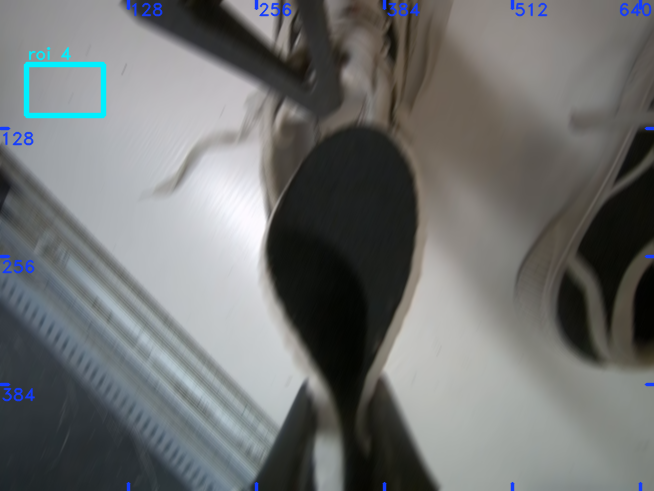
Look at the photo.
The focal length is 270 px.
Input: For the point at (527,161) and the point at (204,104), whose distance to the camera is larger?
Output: The more distant is the point at (204,104).
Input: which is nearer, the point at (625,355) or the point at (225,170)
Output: The point at (625,355), it seems.
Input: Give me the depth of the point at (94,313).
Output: That's 29.9 centimeters.
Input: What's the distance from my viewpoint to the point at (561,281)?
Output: 16.4 centimeters.
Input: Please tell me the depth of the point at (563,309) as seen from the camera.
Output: The point at (563,309) sits about 16.3 centimeters away.
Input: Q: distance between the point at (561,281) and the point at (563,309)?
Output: Looks like 1.6 centimeters.
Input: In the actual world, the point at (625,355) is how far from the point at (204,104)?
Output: 31.3 centimeters or so.
